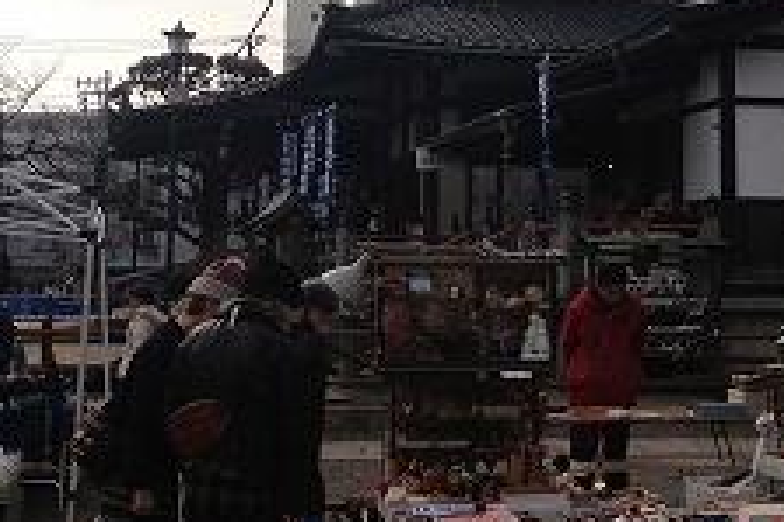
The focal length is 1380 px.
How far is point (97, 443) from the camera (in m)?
5.383
